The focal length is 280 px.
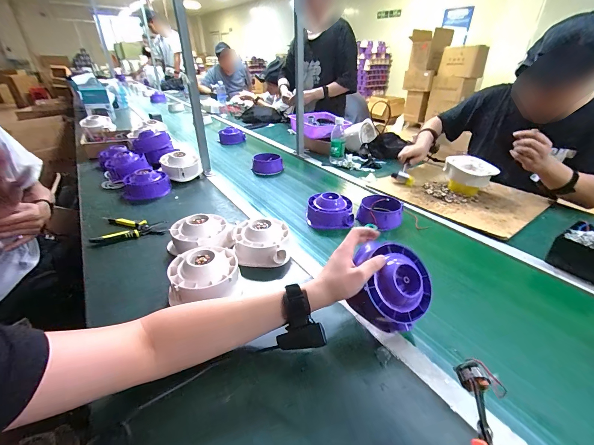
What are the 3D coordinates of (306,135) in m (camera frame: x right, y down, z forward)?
(0.043, -0.416, 1.354)

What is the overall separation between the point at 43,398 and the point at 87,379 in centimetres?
3.8

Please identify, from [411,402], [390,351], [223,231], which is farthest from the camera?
[223,231]

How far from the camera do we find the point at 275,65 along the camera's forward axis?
2.10m

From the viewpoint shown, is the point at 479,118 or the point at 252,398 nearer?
the point at 252,398

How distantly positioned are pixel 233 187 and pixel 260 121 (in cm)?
106.6

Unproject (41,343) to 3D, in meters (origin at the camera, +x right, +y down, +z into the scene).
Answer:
(-0.249, 0.117, 0.278)

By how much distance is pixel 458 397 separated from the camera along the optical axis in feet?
1.31

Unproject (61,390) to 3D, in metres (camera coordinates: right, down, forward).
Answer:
(-0.246, 0.176, 0.298)

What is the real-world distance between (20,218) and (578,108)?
152.3 cm

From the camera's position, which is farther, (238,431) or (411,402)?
(411,402)

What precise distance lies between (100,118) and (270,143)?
2.608ft

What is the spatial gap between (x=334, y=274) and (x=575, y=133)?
3.255 feet

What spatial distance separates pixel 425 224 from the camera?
79.6 cm

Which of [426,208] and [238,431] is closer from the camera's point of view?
[238,431]

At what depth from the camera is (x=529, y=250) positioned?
27.72 inches

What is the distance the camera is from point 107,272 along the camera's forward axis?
61.2cm

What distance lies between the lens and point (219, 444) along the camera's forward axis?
0.34 meters

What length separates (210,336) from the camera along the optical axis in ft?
1.34

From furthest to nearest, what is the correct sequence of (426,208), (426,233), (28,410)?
(426,208), (426,233), (28,410)

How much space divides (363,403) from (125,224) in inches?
27.61

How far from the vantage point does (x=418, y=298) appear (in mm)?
457

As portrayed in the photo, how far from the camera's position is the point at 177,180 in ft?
3.34
